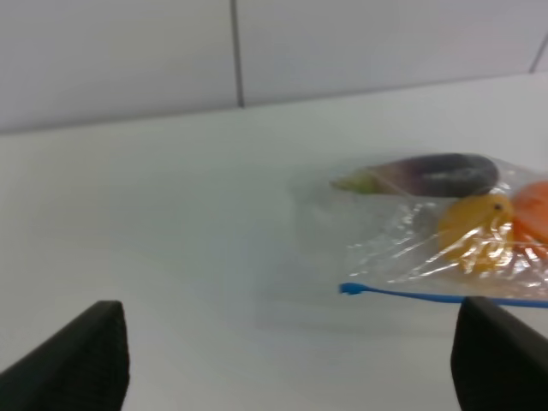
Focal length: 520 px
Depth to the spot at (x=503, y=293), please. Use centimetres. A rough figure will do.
47
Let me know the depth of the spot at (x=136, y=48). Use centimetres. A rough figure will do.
54
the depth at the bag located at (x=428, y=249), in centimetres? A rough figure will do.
48
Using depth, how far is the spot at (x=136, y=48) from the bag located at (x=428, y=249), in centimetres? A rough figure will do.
35
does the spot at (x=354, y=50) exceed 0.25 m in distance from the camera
yes
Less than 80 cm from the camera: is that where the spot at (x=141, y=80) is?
yes
